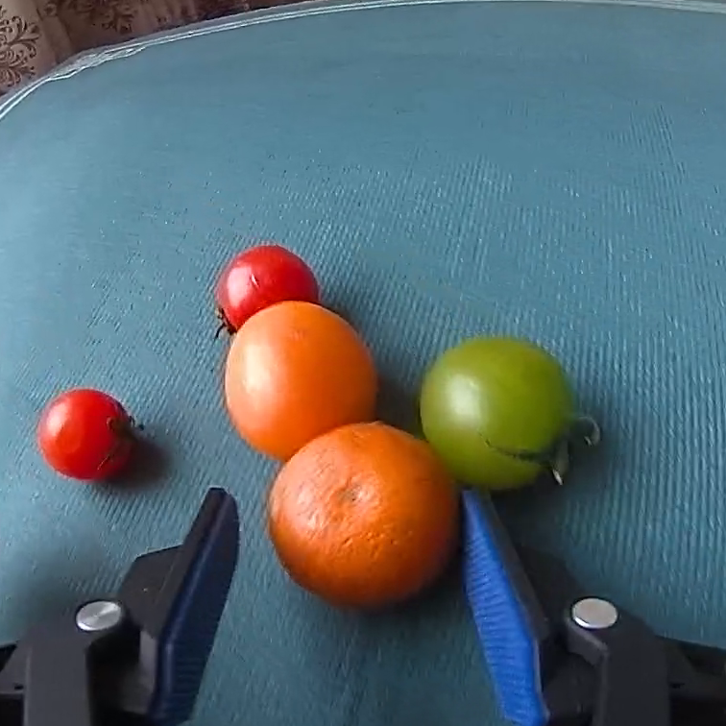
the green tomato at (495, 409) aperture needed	34mm
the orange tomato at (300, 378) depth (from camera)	134mm
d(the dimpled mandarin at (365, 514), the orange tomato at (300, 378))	39mm
